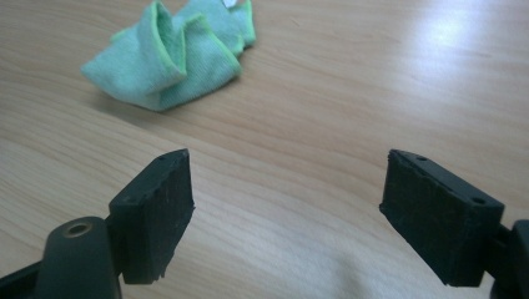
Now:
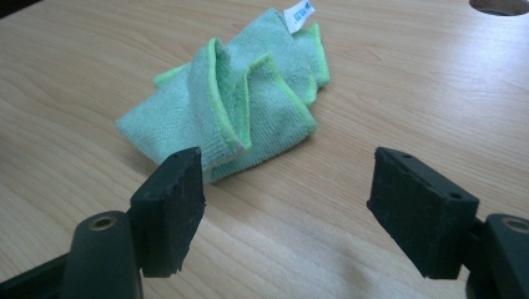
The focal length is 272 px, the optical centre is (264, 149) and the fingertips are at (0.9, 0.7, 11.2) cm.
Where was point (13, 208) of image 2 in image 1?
out of view
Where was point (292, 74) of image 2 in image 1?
[224, 33]
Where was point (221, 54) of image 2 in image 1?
[163, 14]
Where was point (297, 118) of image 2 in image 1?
[225, 61]
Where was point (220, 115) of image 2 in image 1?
[160, 50]
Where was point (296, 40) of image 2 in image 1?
[231, 12]
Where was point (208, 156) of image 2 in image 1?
[154, 79]
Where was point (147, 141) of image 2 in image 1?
[107, 79]
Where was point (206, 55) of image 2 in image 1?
[149, 11]
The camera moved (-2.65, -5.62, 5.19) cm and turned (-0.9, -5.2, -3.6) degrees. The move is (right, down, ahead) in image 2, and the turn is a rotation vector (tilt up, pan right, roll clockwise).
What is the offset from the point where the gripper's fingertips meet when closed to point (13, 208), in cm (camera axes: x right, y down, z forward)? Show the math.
In image 1: out of view, so can't triangulate
Estimated depth ≈ 16.7 cm
Right of the camera = (x − centre x) × depth / focal length = (13 − 264) × 16.7 / 272 = -15.4 cm
Down from the camera = (y − centre y) × depth / focal length = (208 − 149) × 16.7 / 272 = 3.6 cm
Offset = (right, down, depth) − fingertips = (-15.4, 3.6, 16.7) − (0.9, 0.7, 11.2) = (-16.3, 2.9, 5.5) cm
Would the fingertips close on that exact spot? no
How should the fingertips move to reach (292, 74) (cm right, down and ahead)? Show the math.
In image 1: (224, 33)
Lens distortion: small
Without the rotation = (224, 33) rotated by (0.9, 5.2, 3.6) degrees = (256, 27)
Shift in y = 27 − 74 = -47 px
Pixels from centre = 27 − 149 = -122 px
Depth = (focal length × move down − pixels from centre × move ahead) / shift = (272 × (-5.62) − (-122) × 5.19) / (-47) = (-1528.64 − (-633.18)) / (-47) = -895.46 / (-47) = 19.1 cm
Right of the camera = (x − centre x) × depth / focal length = (292 − 264) × 19.1 / 272 = 2.0 cm
Down from the camera = (y − centre y) × depth / focal length = (74 − 149) × 19.1 / 272 = -5.3 cm
Offset = (right, down, depth) − fingertips = (2.0, -5.3, 19.1) − (0.9, 0.7, 11.2) = (1.1, -6.0, 7.9) cm
Would the fingertips close on that exact spot? no
